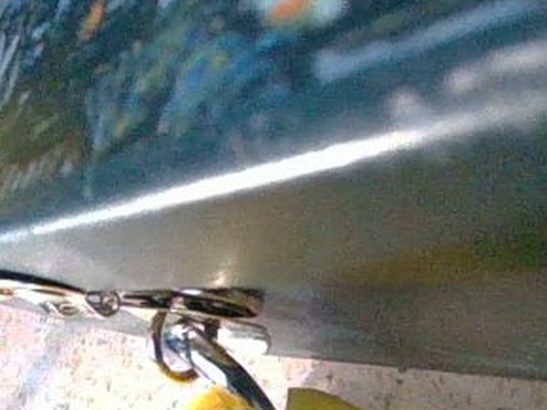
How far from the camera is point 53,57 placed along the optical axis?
0.062 metres

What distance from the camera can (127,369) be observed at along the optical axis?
0.191 m

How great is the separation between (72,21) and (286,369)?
0.095 metres

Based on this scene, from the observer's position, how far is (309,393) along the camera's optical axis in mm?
91

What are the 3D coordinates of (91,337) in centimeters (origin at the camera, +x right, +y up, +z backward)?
(-5.2, -3.8, -21.4)

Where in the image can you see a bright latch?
(63, 299)

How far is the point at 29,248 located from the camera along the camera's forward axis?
0.061 metres

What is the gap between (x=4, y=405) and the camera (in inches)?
9.89

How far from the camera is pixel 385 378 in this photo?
12.0 cm

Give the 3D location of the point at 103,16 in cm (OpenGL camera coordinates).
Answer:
(-1.3, 1.4, -5.5)

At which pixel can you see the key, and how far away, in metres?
(229,378), 0.094 metres

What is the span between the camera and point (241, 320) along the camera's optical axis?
90 millimetres

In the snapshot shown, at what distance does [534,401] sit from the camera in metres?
0.099
